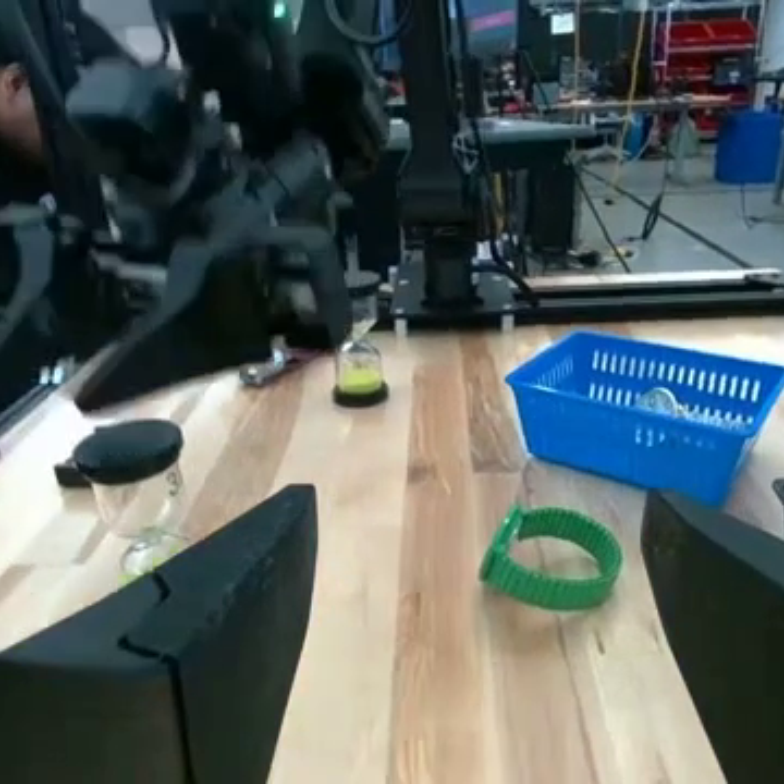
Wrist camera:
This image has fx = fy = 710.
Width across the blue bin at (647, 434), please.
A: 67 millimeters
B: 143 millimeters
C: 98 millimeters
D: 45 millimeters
B: 143 millimeters
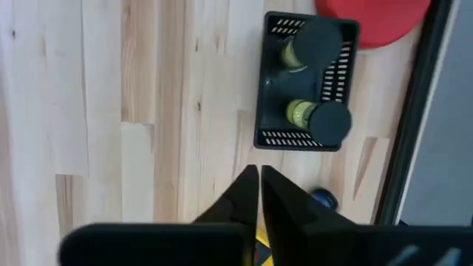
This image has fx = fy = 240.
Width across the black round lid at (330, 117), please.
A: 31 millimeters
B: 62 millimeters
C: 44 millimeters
C: 44 millimeters
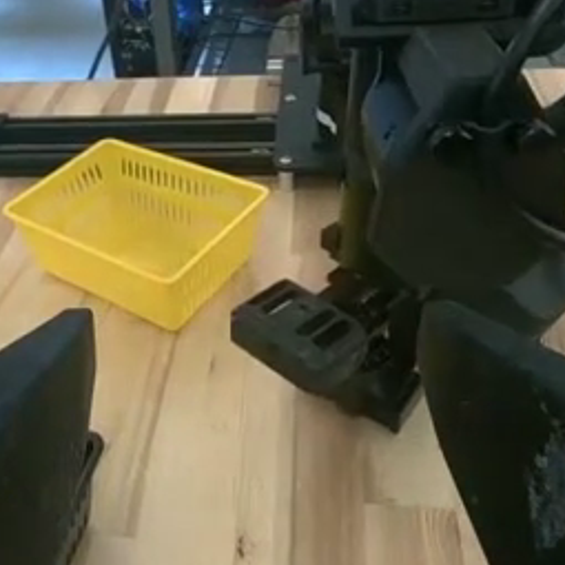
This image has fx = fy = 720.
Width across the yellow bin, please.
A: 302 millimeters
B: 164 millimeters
B: 164 millimeters
